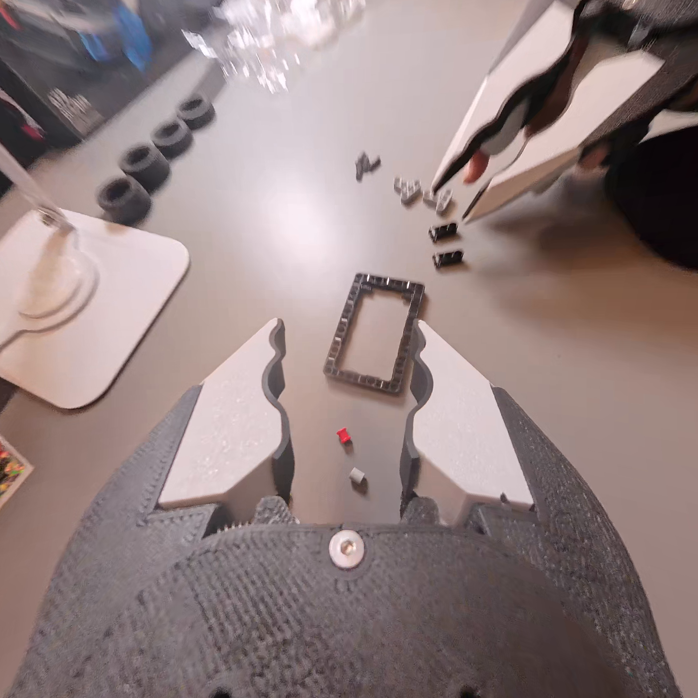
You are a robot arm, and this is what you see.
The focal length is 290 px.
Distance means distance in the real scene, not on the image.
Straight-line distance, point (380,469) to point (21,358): 32 cm.
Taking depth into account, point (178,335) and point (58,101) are 34 cm apart.
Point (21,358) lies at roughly 25 cm from the camera.
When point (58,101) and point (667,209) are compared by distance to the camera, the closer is point (667,209).
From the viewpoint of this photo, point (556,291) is 22 cm away.
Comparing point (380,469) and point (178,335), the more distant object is point (178,335).
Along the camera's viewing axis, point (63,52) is 31 cm out.
